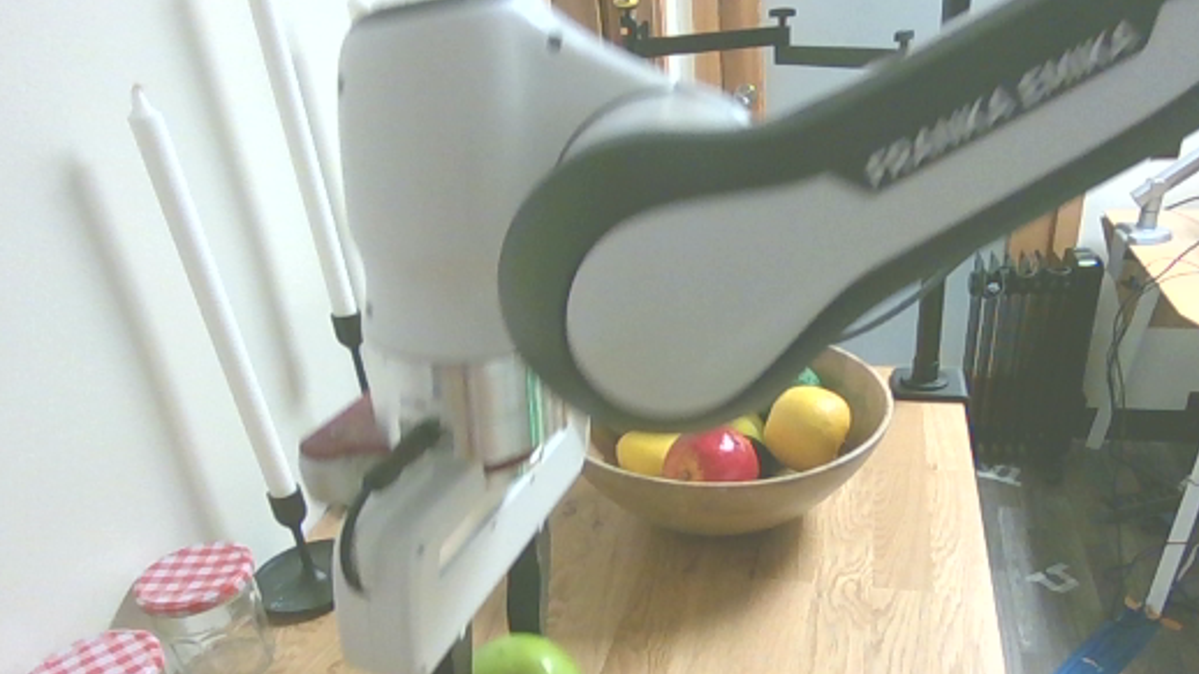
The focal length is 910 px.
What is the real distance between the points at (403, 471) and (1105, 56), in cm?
27.4
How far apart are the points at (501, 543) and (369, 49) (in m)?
0.217
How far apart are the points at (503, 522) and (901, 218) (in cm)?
24.1
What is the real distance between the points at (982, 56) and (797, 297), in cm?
8.1
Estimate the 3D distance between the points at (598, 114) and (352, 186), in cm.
9.6
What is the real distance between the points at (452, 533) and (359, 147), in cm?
15.7
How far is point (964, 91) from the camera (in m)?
0.251
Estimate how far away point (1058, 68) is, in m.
0.251
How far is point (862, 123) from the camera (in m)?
0.253
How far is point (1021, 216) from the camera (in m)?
0.271
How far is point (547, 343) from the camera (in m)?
0.277
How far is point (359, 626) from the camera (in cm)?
36.3
